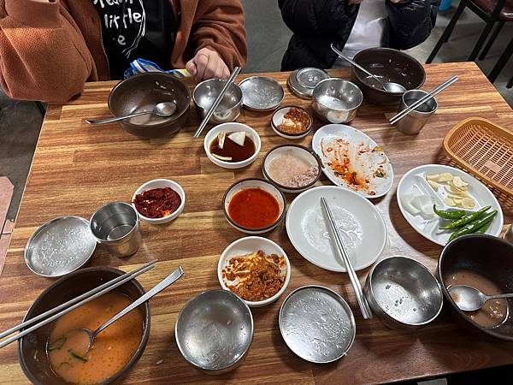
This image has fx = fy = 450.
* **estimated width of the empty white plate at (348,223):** 6 in
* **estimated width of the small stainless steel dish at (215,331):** 4 in
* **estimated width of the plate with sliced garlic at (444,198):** 7 in
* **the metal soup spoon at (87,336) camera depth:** 22 in
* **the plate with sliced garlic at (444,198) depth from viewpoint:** 29 in
